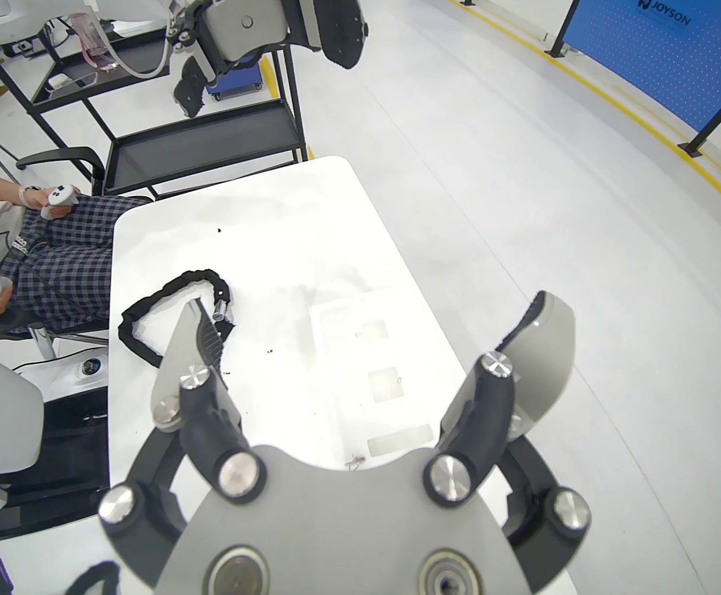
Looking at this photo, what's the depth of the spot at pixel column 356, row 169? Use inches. The spot at pixel column 356, row 169 appears at a camera distance of 59.1 in.
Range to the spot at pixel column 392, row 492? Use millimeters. The camera sees the spot at pixel column 392, row 492 at a depth of 59 mm.
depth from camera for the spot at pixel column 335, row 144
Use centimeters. The spot at pixel column 335, row 144 has a depth from the camera of 159.7 cm.
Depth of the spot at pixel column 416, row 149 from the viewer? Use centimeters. From where the picture was taken, the spot at pixel column 416, row 149 is about 159.0 cm away.
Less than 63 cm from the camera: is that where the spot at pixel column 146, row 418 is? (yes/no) yes
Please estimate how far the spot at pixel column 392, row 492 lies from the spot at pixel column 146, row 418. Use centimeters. The Euclidean distance from the spot at pixel column 392, row 492 to the spot at pixel column 146, row 418 measures 56.1 cm.
